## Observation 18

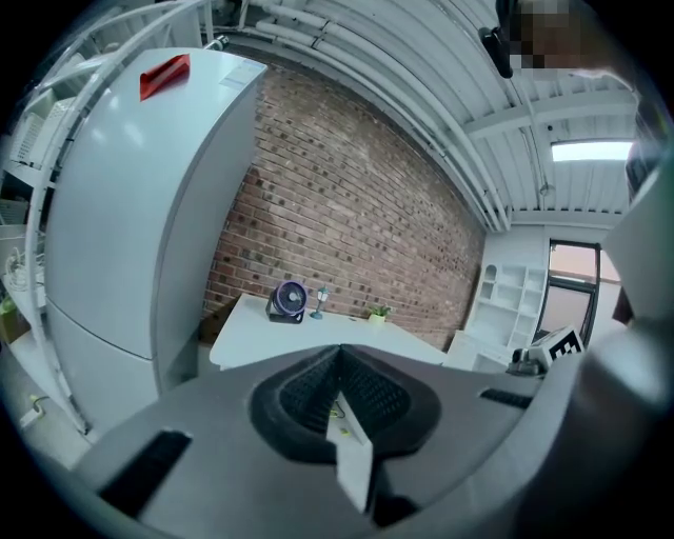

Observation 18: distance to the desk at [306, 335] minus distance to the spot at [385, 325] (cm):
-56.6
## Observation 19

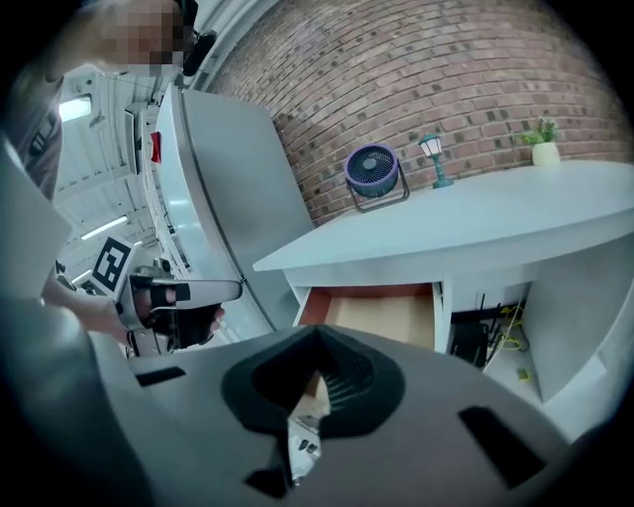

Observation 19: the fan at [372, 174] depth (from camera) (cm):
37.0
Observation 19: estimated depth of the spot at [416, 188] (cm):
54.8
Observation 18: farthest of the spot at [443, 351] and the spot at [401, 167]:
spot at [443, 351]
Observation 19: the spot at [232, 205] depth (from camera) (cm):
45.6
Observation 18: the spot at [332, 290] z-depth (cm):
107.6
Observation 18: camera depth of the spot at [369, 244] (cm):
115.5
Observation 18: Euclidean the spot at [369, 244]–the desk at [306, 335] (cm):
77.9
